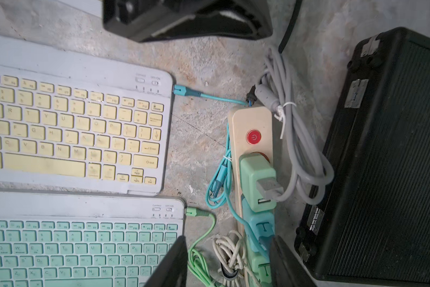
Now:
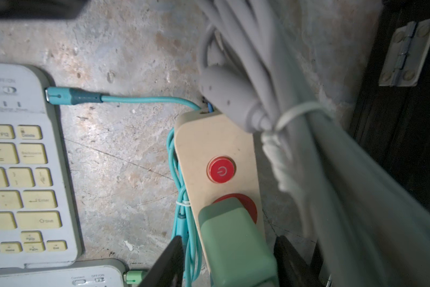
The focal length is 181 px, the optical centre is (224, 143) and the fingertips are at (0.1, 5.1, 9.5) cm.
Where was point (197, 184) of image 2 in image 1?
[240, 143]
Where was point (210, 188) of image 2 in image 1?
[246, 146]
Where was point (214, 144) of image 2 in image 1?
[252, 122]
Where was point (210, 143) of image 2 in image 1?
[250, 120]
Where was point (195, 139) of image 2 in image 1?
[243, 118]
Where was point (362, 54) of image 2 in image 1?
[337, 91]
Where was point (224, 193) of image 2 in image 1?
[253, 150]
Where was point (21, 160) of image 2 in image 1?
[148, 122]
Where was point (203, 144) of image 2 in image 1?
[246, 120]
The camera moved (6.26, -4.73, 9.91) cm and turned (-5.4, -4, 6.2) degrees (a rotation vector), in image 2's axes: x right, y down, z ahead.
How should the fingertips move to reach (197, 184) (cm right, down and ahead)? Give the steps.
Match in image 1: (240, 143)
Lens distortion: small
Corrected for the turn = (240, 143) rotated by (5.4, 4, -6.2) degrees = (252, 123)
Parallax in y = 123 - 184 = -61 px
Pixels from centre = 123 - 143 = -20 px
Depth = (focal length * move down - pixels from centre * move ahead) / parallax = (181 * (-4.73) - (-20) * 9.91) / (-61) = (-856.13 - (-198.2)) / (-61) = -657.93 / (-61) = 10.8 cm
Right of the camera = (x - centre x) * depth / focal length = (197 - 224) * 10.8 / 181 = -1.6 cm
Down from the camera = (y - centre y) * depth / focal length = (184 - 143) * 10.8 / 181 = 2.4 cm
From the fingertips = (right, down, depth) - fingertips = (-1.6, 2.4, 10.8) - (0.1, 5.1, 9.5) = (-1.7, -2.7, 1.3) cm
Would the fingertips close on that exact spot? no
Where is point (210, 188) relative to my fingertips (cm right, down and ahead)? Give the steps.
Match in image 1: (246, 146)
Lens distortion: small
Corrected for the turn = (246, 146) rotated by (5.4, 4, -6.2) degrees = (258, 126)
Parallax in y = 126 - 188 = -62 px
Pixels from centre = 126 - 143 = -17 px
Depth = (focal length * move down - pixels from centre * move ahead) / parallax = (181 * (-4.73) - (-17) * 9.91) / (-62) = (-856.13 - (-168.47)) / (-62) = -687.66 / (-62) = 11.1 cm
Right of the camera ~ -0.9 cm
Down from the camera ~ 2.6 cm
From the fingertips = (right, down, depth) - fingertips = (-0.9, 2.6, 11.1) - (0.1, 5.1, 9.5) = (-1.0, -2.5, 1.6) cm
Would the fingertips close on that exact spot? no
